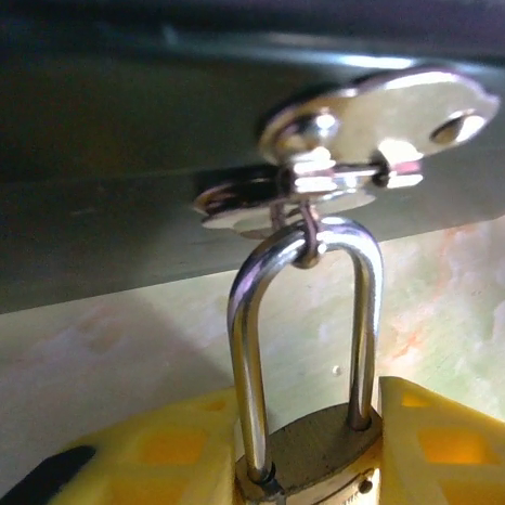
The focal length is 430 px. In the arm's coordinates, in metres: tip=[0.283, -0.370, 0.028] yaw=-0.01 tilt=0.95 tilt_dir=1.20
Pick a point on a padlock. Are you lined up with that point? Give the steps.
Padlock: at (306, 460)
Spot straight below the gripper: (286, 379)
Error right in the image ≈ -0.007 m (as if seen from straight overhead; perspective puts the point's pixel right of the landing spot)
Error up in the image ≈ -0.015 m
Image right, in the arm's axes = (cos(yaw), sin(yaw)) = (cos(-0.01), sin(-0.01)) = (1.000, -0.010)
Image up, in the arm's axes = (-sin(yaw), cos(yaw)) = (0.010, 1.000)
Move = error right × image right + error up × image up = -0.007 × (1.000, -0.010) + (-0.015) × (0.010, 1.000) = (-0.007, -0.015) m
Target = tip + move = (0.283, -0.370) + (-0.007, -0.015) = (0.276, -0.385) m
Distance to move = √((-0.007)² + (-0.015)²) = 0.017 m
Lined up (within 0.02 m)? 0.017 < 0.02, so yes
